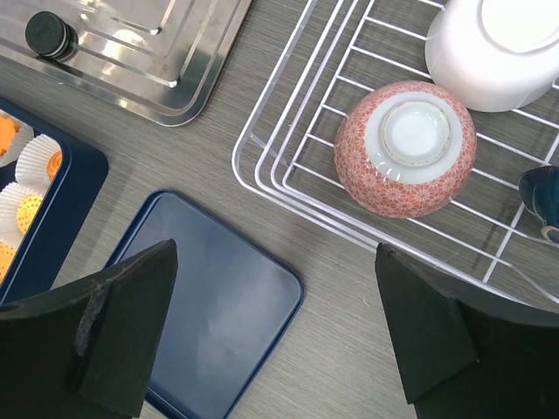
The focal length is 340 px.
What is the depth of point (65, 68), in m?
0.374
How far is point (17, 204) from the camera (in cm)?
35.7
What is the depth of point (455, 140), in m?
0.243
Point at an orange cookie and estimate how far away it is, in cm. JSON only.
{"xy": [28, 209], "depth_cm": 35.5}
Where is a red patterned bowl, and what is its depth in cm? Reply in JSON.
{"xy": [404, 147], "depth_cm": 24.4}
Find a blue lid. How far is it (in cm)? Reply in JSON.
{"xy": [236, 301], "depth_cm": 33.2}
